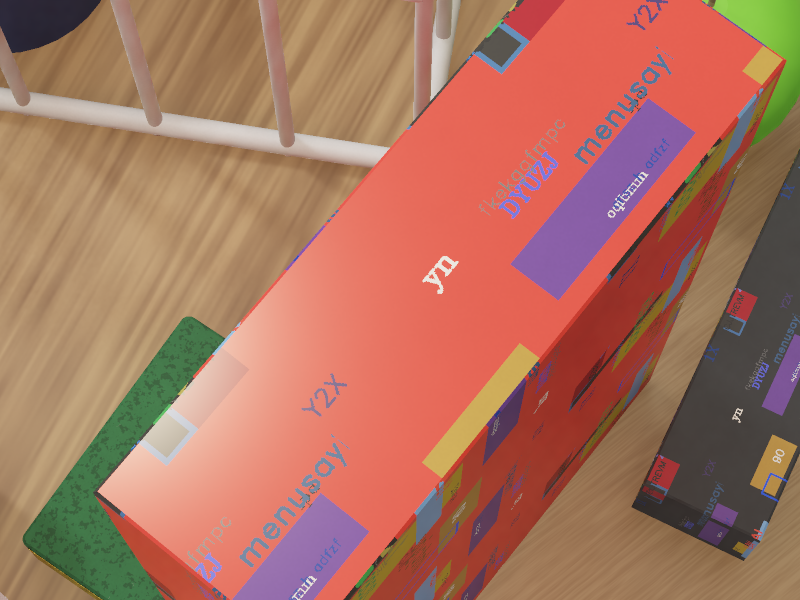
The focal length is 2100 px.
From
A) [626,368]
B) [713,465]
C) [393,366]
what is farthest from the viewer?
[713,465]

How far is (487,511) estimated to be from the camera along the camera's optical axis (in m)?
0.59

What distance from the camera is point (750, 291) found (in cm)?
75.1

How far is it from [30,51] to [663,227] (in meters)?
0.38

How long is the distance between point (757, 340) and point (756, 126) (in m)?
0.22

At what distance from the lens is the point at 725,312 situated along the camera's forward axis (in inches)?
29.50

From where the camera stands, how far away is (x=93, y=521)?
29.03 inches

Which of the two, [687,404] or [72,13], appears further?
[72,13]

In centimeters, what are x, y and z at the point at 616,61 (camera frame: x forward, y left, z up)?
(50.1, -5.2, 5.7)

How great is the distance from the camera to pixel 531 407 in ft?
1.71

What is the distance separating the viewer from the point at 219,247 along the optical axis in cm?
79.8

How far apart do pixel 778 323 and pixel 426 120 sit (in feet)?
0.94

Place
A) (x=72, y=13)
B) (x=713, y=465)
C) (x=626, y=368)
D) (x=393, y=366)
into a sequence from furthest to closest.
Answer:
(x=72, y=13)
(x=713, y=465)
(x=626, y=368)
(x=393, y=366)

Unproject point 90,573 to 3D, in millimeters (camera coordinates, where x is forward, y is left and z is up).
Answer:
(732, 108, -95)

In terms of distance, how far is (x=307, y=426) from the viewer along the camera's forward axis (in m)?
0.47

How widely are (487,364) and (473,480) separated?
48mm

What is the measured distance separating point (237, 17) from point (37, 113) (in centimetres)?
8.7

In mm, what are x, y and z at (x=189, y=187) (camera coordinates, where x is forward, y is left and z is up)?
(805, 81, 43)

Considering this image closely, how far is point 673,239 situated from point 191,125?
30.2cm

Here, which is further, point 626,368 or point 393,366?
point 626,368

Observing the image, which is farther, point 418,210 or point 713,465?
point 713,465

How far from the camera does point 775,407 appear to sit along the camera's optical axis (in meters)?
0.74

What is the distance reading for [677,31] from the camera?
503 millimetres
